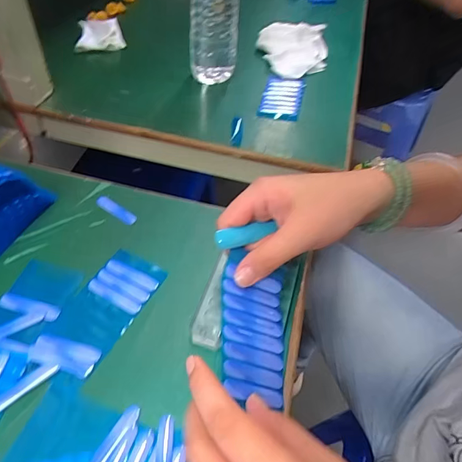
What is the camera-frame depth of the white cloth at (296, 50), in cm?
60.7
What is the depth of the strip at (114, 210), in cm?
37.6
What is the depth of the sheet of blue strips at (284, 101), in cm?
52.2
